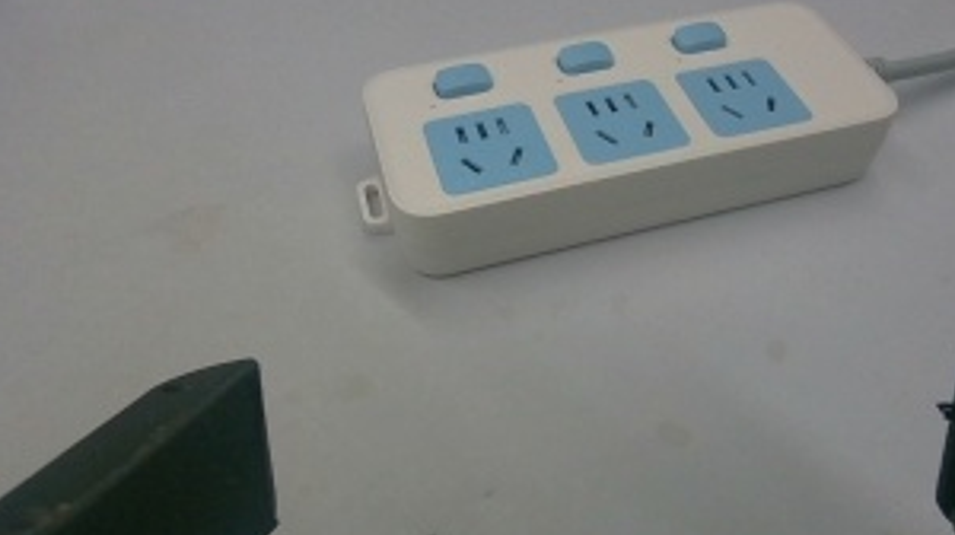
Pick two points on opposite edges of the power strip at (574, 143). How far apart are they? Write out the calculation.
Actual size: about 17.6 cm
Edge pixels: (359, 183), (886, 87)
Size in the image = sqrt((886 - 359)^2 + (183 - 87)^2) = 536 px
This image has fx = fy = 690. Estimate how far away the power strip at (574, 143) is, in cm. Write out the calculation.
Distance = focal length * actual size / size in the image = 690 * 17.6 / 536 = 22.7 cm
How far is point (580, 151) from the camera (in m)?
0.205
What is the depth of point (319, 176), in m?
0.241
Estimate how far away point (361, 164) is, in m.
0.245
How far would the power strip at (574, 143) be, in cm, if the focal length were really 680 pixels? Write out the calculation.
Distance = focal length * actual size / size in the image = 680 * 17.6 / 536 = 22.3 cm
